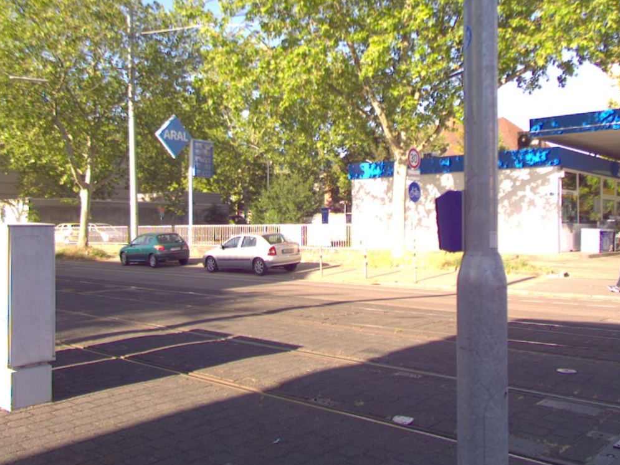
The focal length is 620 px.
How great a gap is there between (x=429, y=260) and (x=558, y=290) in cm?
573

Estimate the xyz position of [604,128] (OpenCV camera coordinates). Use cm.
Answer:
(1018, -350, 2133)

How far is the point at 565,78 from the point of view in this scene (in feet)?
66.9

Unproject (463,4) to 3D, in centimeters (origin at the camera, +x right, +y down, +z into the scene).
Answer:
(47, -68, 187)

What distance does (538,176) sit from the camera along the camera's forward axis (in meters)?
23.1

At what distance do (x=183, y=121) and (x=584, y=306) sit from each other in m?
24.8

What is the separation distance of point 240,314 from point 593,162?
2046 centimetres

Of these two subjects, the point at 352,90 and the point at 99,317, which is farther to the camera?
the point at 352,90

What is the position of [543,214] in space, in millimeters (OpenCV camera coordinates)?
(8653, -635, 22984)

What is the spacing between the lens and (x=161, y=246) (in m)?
25.8

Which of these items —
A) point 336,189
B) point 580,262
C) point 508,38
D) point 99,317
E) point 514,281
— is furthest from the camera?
point 336,189

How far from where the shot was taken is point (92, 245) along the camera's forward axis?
37.1 m

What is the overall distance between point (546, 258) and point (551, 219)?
1608 mm

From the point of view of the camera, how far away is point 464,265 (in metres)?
19.6

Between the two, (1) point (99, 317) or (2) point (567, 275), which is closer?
(1) point (99, 317)

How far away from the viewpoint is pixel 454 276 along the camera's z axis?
1862 centimetres

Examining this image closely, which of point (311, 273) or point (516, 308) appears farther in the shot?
point (311, 273)

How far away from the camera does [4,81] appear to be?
92.5 feet

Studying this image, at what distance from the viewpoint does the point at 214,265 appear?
75.2 feet

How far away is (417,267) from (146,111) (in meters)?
22.7

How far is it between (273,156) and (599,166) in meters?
36.0

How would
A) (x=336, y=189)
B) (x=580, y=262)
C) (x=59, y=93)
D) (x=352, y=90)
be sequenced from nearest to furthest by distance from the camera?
(x=580, y=262) → (x=352, y=90) → (x=59, y=93) → (x=336, y=189)

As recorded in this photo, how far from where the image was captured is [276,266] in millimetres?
21137
